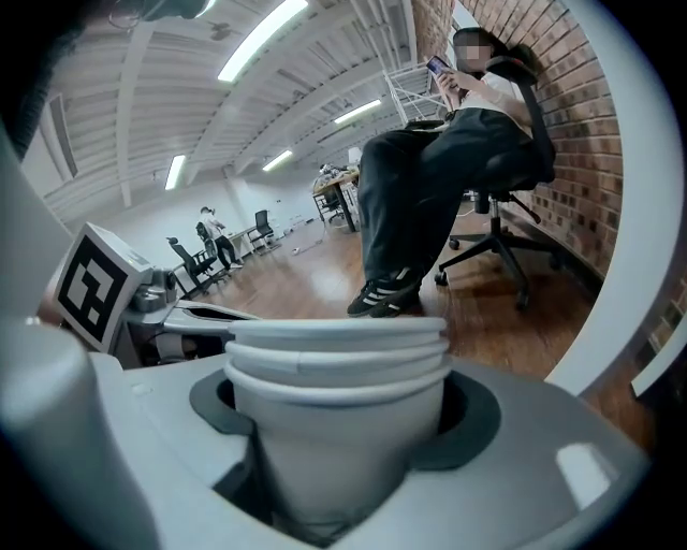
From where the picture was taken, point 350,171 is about 6 feet away.
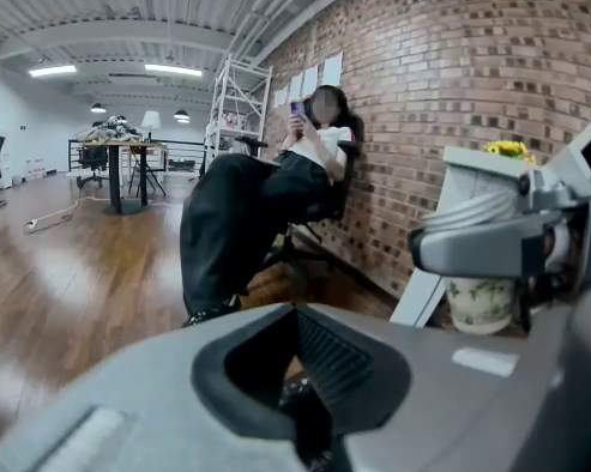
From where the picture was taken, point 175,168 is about 12 feet away.
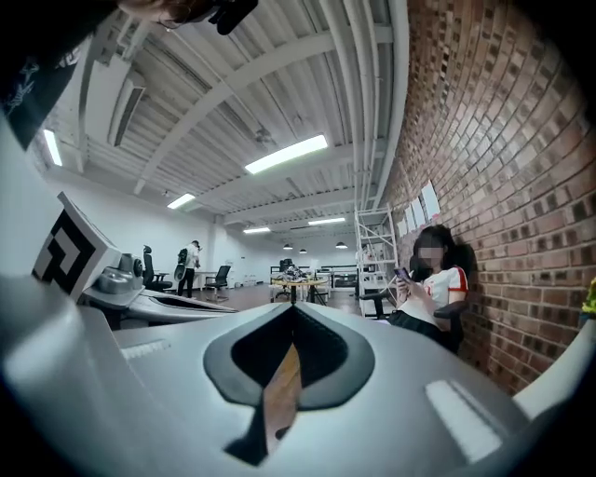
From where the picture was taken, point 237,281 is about 15 feet away.
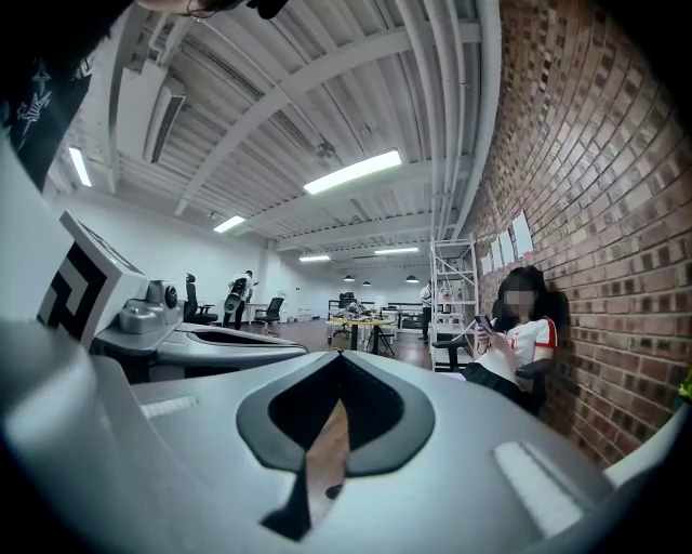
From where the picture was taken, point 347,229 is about 13 feet away.
